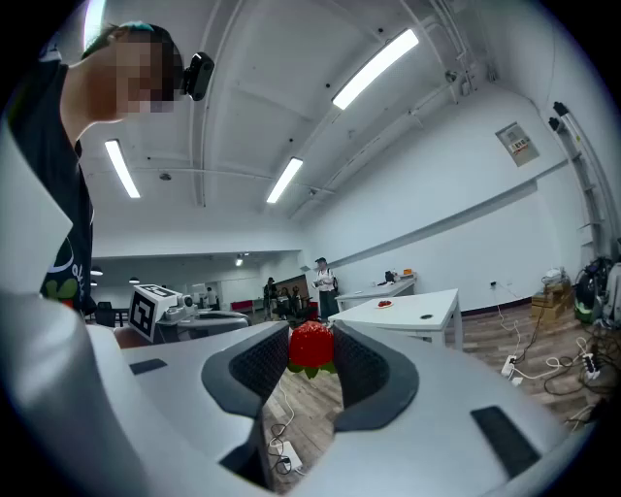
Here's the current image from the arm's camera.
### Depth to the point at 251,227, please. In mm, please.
3809 mm

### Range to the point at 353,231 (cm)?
309.2 cm

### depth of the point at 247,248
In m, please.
3.586 m

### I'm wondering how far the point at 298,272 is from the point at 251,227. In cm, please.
236.1 cm

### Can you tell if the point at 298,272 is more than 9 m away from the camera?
no

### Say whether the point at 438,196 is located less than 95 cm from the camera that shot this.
no

